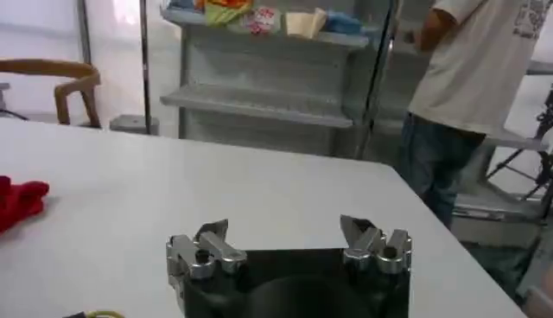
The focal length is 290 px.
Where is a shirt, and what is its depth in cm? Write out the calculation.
Position in the image: (465, 94)
Opposite edges: (436, 47), (526, 69)
Size in the image = sqrt((526 - 436)^2 + (69 - 47)^2) = 93 px
Real size: about 29.4 cm
Depth = focal length * real size / size in the image = 290 * 29.4 / 93 = 91.7 cm
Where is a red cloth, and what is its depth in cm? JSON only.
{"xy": [22, 205], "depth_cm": 34.9}
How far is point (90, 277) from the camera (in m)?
0.281
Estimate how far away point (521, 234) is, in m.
1.479
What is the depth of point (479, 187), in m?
1.625
